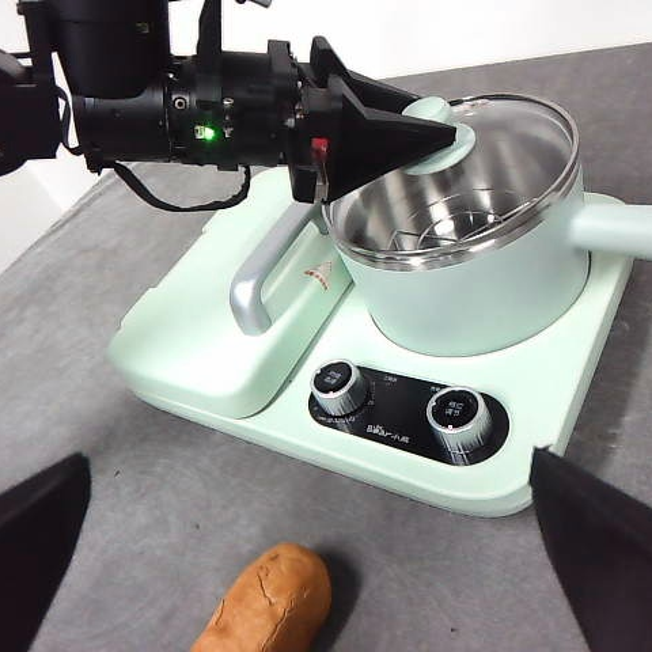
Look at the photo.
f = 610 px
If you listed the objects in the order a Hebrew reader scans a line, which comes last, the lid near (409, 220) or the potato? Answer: The potato
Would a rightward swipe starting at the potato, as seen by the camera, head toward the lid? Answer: Yes
